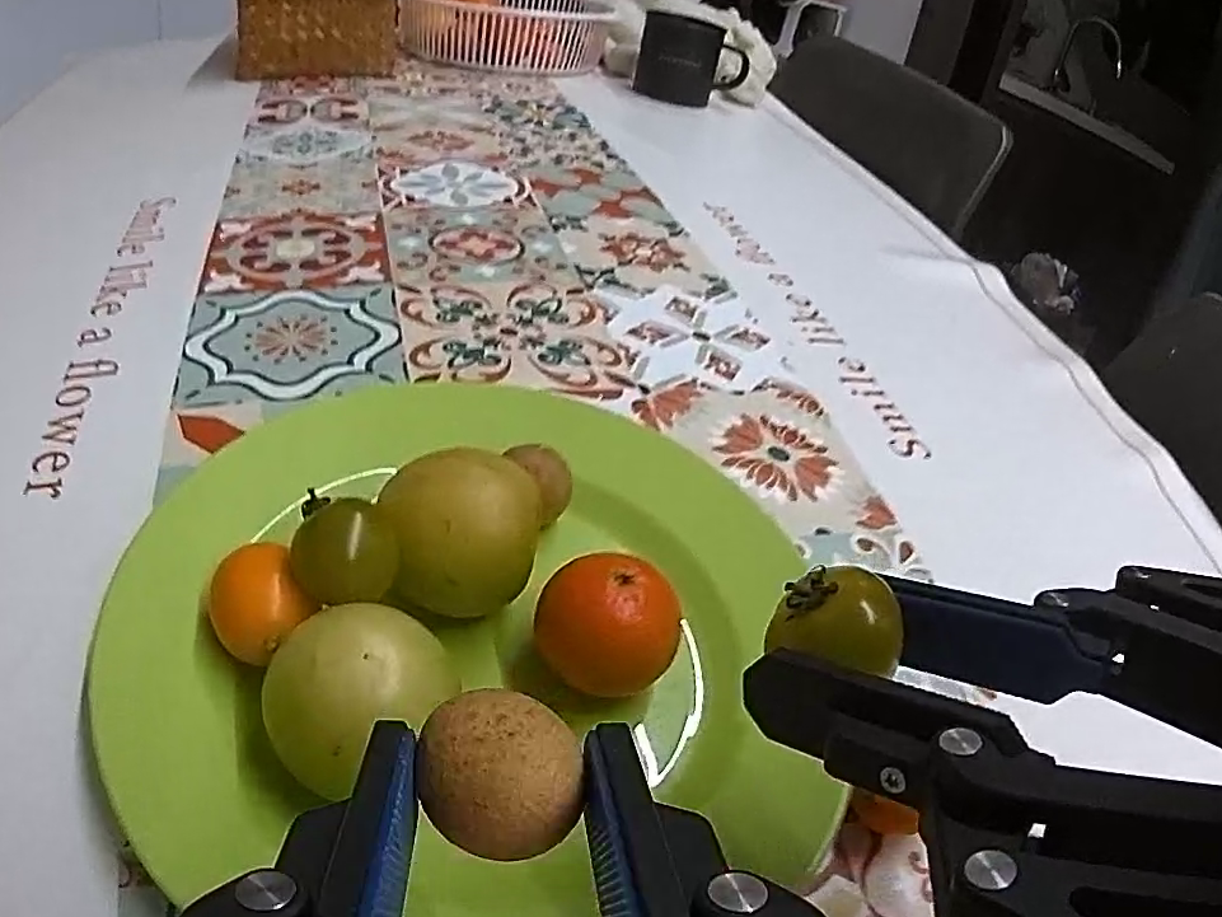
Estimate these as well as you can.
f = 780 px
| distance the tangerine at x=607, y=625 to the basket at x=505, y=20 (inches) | 28 |
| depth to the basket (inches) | 26 |
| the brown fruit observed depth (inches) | 4 |
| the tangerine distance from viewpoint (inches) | 8 |
